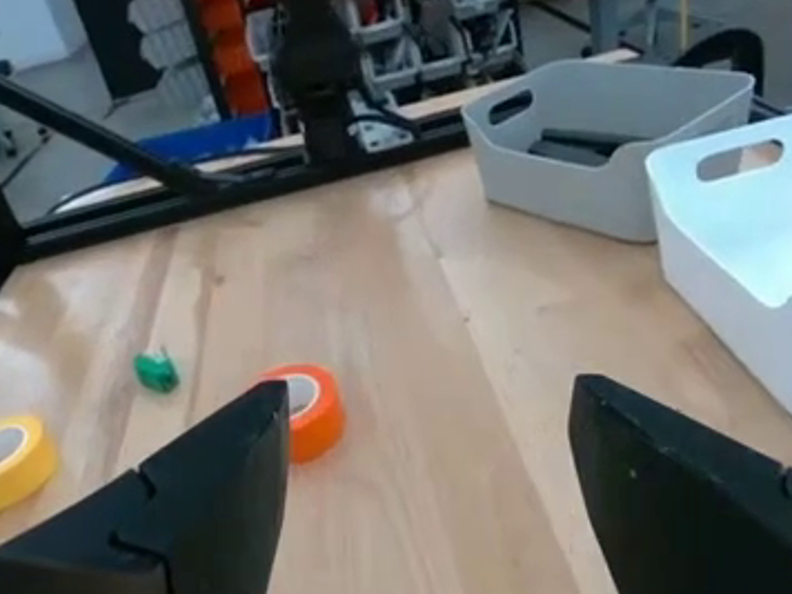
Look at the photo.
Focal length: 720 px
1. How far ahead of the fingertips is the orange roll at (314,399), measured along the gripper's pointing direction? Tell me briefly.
Roughly 267 mm.
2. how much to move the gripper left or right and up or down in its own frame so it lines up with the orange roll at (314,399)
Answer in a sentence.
Move 35 mm left and 154 mm down.
